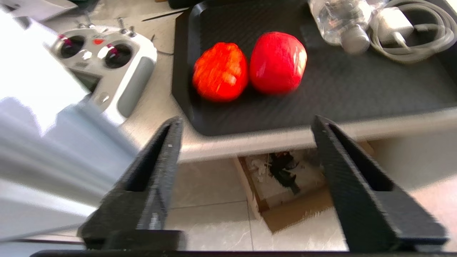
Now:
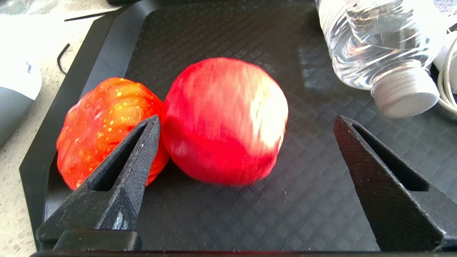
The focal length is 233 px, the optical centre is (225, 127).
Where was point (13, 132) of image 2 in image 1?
[143, 86]
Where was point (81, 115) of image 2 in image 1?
[211, 59]
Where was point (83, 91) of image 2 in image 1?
[188, 58]
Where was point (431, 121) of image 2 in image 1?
[371, 57]
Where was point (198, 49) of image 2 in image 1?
[241, 31]
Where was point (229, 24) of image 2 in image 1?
[256, 15]
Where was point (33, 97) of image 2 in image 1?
[153, 65]
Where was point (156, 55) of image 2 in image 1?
[215, 36]
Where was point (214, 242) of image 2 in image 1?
[274, 119]
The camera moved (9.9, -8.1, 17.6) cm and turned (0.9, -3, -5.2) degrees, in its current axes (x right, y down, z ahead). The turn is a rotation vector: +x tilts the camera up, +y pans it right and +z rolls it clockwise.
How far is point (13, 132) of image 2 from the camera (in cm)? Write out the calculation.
Same point in image 1: (143, 86)
Lens distortion: small
Without the rotation = (143, 86) rotated by (-0.9, 3, 5.2) degrees = (160, 84)
Parallax in x = 160 - 13 = 147 px
Pixels from centre = 160 - 225 = -65 px
Depth = (focal length · move right - pixels from centre · move ahead) / parallax = (233 · 9.9 - (-65) · 17.6) / 147 = (2306.7 - (-1144)) / 147 = 3450.7 / 147 = 23.5 cm
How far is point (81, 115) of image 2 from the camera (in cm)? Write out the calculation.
Same point in image 1: (211, 59)
Lens distortion: small
Without the rotation = (211, 59) rotated by (-0.9, 3, 5.2) degrees = (229, 63)
Parallax in x = 229 - 81 = 148 px
Pixels from centre = 229 - 225 = 4 px
Depth = (focal length · move right - pixels from centre · move ahead) / parallax = (233 · 9.9 - 4 · 17.6) / 148 = (2306.7 - 70.4) / 148 = 2236.3 / 148 = 15.1 cm
